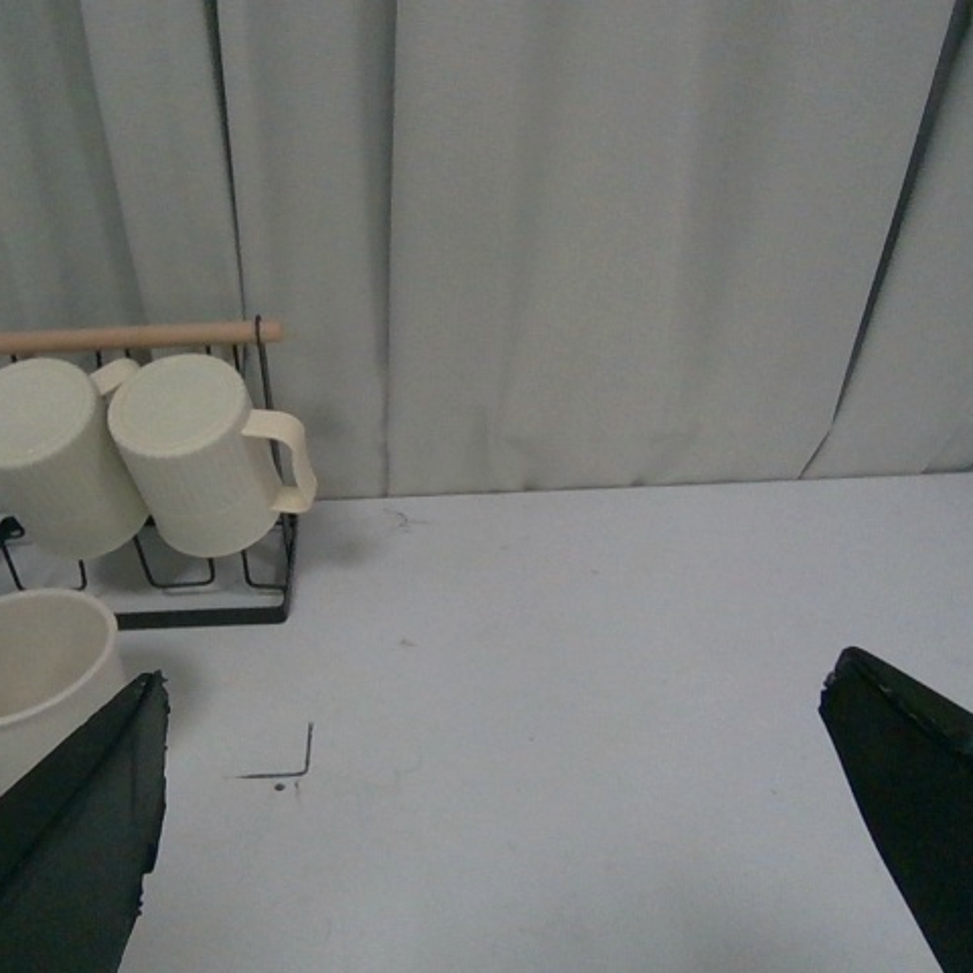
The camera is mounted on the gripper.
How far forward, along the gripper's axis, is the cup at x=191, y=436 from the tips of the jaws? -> about 299 millimeters
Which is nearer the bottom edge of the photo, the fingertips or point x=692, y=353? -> the fingertips
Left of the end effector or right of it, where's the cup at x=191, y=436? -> left
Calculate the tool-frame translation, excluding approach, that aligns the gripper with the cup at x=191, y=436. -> left by 116 millimeters; down by 112 millimeters
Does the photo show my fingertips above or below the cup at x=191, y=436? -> below
